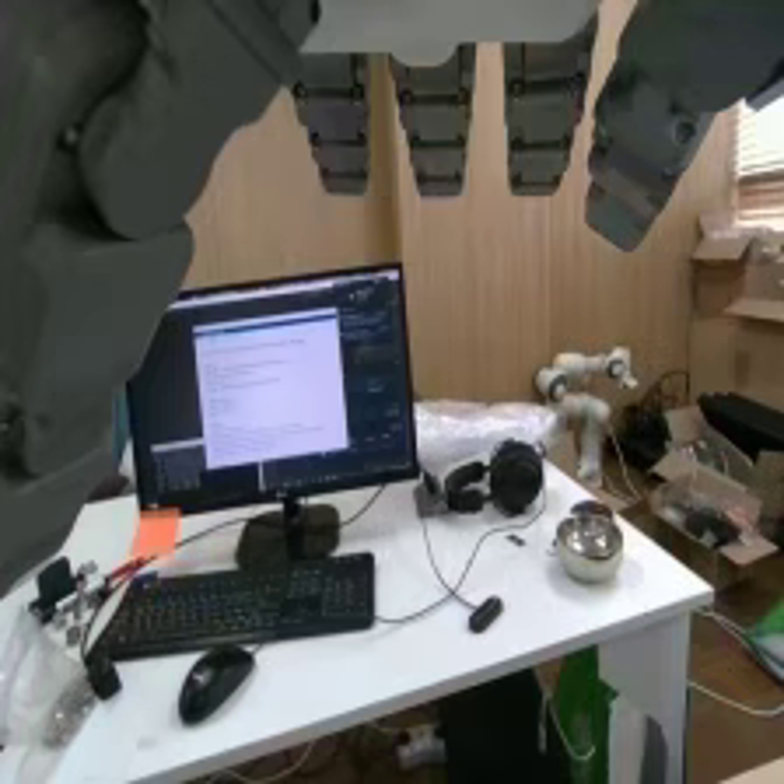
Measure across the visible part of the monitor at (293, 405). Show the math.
True span ≈ 53.2 cm
Endpoints: (130, 418), (409, 396)
Span in the image = √((409 − 130)² + (418 − 396)²) = 280 px
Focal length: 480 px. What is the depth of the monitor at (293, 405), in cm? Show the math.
Distance from the camera = focal length × true span / span in the image = 480 × 53.2 / 280 = 91.2 cm
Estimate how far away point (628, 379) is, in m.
2.663
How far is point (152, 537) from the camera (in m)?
0.877
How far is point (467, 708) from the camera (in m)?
0.934
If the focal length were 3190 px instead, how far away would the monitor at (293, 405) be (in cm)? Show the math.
Distance from the camera = focal length × true span / span in the image = 3190 × 53.2 / 280 = 606.1 cm
